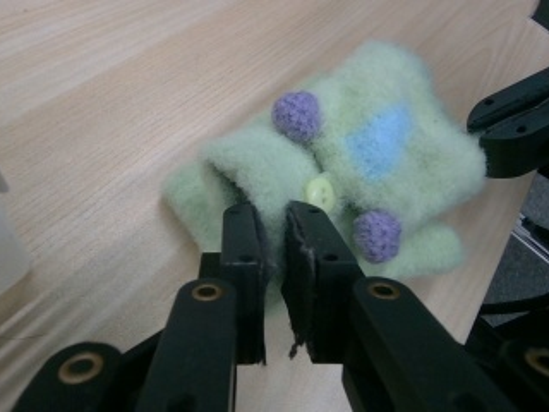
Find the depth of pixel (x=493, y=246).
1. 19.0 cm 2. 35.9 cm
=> 1
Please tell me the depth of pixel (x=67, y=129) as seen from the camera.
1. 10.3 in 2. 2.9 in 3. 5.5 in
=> 3
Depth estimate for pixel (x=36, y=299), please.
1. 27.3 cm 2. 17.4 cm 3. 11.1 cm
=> 3
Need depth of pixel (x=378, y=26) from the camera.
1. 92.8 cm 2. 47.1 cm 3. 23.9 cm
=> 3
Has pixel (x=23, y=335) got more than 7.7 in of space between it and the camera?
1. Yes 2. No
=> 2
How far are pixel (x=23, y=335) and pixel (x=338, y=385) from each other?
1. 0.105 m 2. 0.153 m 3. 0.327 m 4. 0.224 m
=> 1
